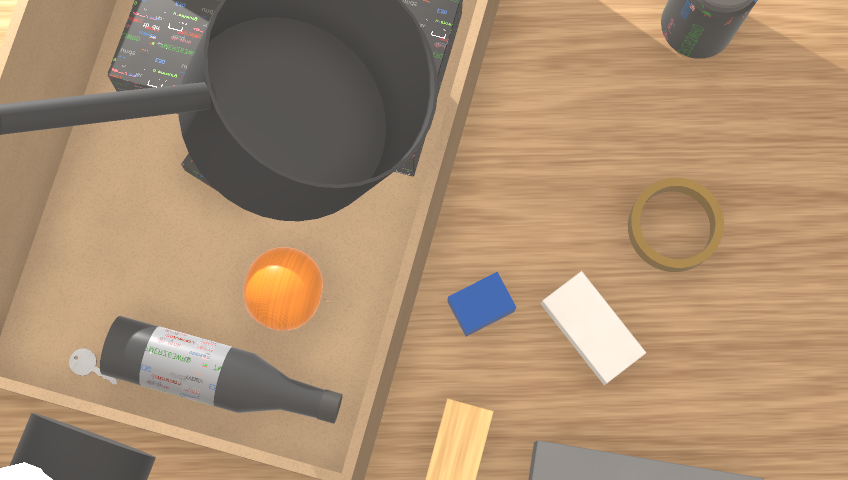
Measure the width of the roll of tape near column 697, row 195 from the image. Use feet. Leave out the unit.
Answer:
0.3
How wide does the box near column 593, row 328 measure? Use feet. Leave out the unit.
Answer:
0.2
